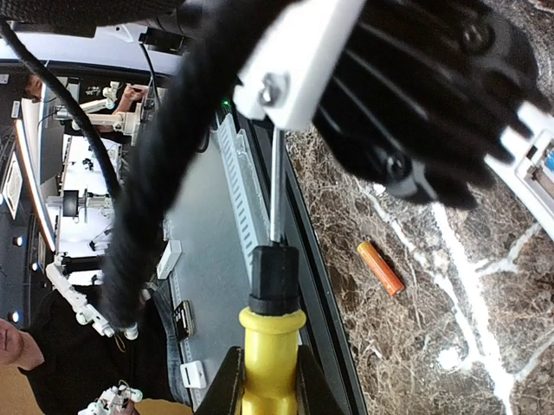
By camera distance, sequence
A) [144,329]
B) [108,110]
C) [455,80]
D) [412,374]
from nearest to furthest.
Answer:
1. [455,80]
2. [412,374]
3. [144,329]
4. [108,110]

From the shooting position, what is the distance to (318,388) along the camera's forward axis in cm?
6.6

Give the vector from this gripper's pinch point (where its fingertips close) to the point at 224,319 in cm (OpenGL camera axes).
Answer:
(-6.3, -10.7, -30.7)

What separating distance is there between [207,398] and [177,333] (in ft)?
1.998

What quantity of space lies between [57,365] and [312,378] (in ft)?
3.146

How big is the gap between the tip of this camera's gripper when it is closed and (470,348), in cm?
12.2

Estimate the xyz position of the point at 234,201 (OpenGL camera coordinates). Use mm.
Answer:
(-45, 8, -384)

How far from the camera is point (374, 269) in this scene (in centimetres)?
19.0

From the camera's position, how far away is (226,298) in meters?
0.396

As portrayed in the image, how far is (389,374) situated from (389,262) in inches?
4.97

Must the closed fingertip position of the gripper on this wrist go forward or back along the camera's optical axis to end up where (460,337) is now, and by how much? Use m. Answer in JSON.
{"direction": "forward", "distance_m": 0.042}

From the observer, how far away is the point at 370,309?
19.6 cm

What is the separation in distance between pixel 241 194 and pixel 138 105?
1095mm

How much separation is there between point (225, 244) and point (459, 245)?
31.0cm

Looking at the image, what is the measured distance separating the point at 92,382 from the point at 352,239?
0.892 meters

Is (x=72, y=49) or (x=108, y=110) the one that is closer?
(x=72, y=49)

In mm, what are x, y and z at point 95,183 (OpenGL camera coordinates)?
(-2206, 313, -3340)

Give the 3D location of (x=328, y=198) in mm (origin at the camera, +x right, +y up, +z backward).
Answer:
(49, 8, -240)

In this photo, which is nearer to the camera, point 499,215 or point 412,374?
point 499,215

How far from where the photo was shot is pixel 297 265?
0.260ft

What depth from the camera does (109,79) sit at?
0.634 meters

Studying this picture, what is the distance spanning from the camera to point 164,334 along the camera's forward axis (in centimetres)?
85.7

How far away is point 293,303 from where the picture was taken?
7.7 cm

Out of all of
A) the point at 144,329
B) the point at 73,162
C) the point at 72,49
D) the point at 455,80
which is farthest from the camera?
the point at 73,162

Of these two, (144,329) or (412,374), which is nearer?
(412,374)

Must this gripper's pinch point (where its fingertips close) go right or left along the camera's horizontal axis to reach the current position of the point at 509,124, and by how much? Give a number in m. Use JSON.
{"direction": "right", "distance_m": 0.033}

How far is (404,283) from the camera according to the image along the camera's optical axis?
173mm
